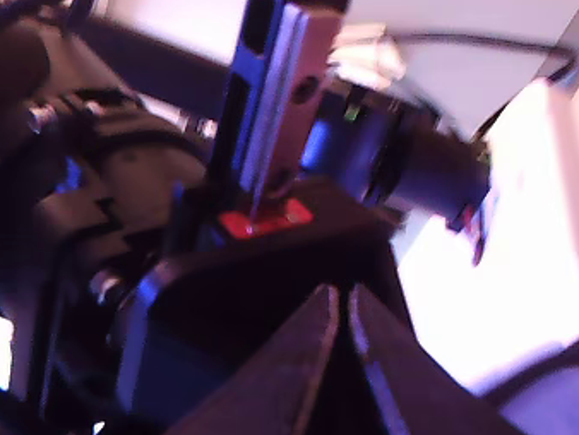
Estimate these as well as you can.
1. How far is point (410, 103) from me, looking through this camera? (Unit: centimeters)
50.3
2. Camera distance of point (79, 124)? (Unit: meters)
0.185
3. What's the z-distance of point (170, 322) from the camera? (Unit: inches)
5.4
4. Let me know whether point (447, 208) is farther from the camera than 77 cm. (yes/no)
No
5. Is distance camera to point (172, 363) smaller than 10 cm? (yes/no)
No
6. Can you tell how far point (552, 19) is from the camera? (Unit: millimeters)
2160
